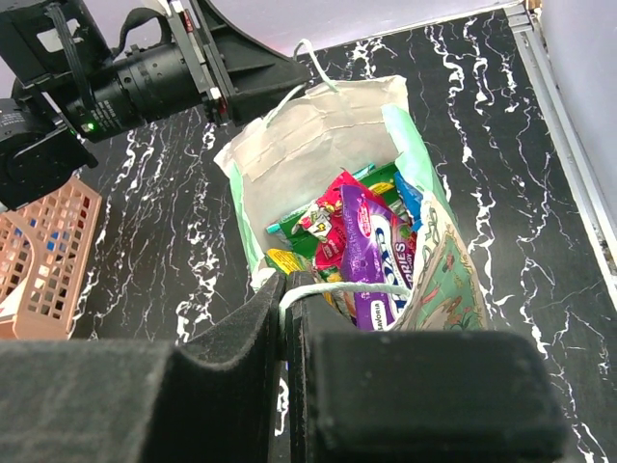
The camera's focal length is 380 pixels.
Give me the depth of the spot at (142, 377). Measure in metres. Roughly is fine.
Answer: Close to 0.03 m.
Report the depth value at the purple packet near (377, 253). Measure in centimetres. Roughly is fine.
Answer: Somewhere near 29 cm.
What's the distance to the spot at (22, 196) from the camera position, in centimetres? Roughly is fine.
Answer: Roughly 30 cm.
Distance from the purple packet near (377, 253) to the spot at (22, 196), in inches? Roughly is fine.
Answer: 11 in
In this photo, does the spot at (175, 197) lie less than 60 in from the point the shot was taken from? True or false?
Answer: true
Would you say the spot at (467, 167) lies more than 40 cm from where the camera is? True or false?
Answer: true
